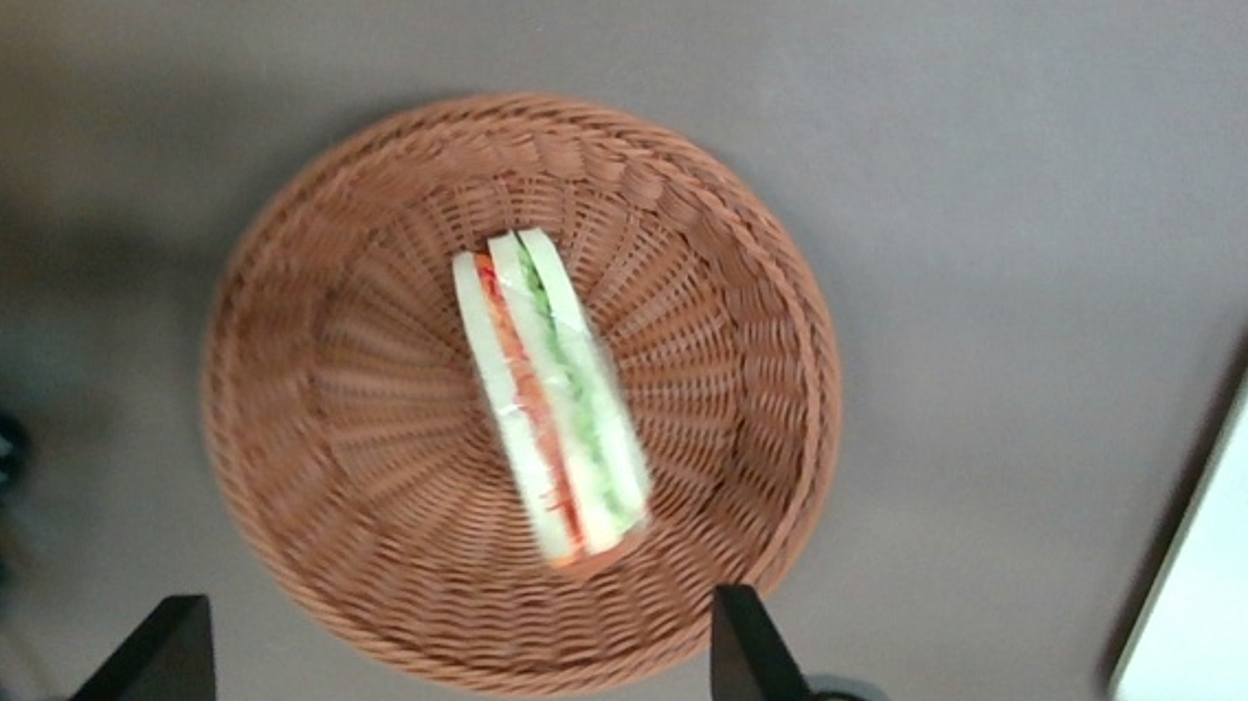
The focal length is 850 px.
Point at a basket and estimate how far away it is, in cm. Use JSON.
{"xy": [715, 229], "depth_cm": 38.3}
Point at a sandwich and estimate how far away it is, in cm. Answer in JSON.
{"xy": [550, 390], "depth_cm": 35.4}
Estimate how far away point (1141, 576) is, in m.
0.472
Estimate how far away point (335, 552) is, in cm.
43.5
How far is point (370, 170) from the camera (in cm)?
36.5
